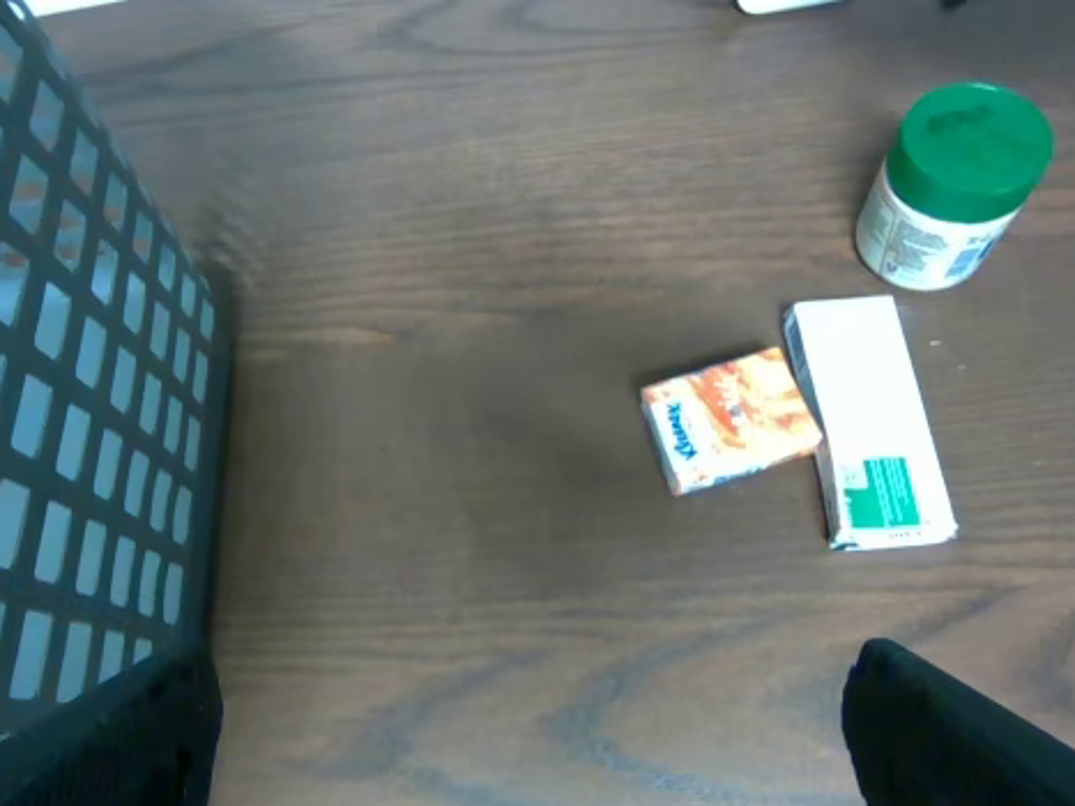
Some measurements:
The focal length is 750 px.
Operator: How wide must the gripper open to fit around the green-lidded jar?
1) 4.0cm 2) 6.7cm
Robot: 2
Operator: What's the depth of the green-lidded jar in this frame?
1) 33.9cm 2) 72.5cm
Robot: 1
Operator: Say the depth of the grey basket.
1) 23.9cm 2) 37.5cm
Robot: 1
